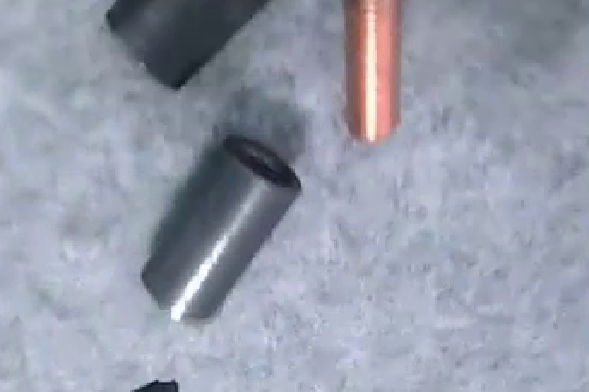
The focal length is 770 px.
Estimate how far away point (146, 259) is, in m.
0.166
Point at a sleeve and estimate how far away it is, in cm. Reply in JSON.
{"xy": [223, 226], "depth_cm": 14.5}
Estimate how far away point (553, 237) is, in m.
0.171
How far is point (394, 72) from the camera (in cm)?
14.2
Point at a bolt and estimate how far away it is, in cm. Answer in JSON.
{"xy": [372, 0], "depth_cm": 13.2}
